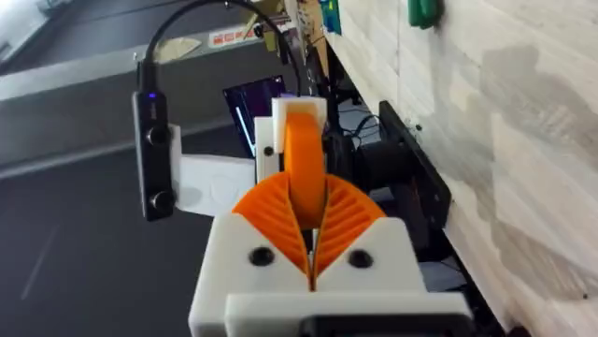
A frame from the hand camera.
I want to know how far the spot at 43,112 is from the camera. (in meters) 3.420 meters
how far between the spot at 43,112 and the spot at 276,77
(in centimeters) 272.5 centimeters
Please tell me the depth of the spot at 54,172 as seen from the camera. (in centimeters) 358.8 centimeters
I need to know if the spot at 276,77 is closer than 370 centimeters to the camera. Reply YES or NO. YES
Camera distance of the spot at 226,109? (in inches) 158.5 inches
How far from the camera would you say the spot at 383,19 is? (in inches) 17.9 inches
